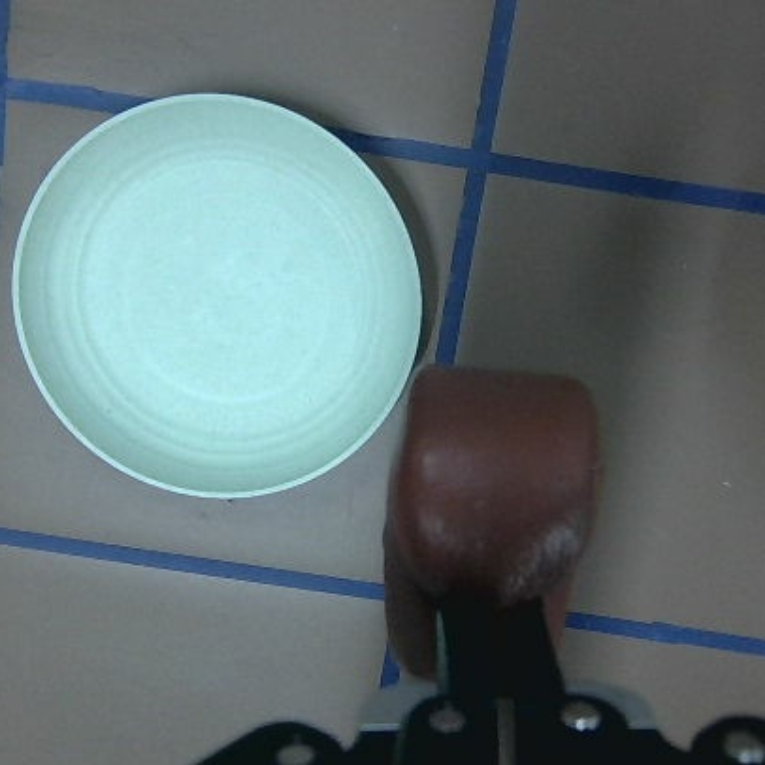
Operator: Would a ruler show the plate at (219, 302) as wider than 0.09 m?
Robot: Yes
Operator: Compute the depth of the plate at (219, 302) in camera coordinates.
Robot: 0.450 m
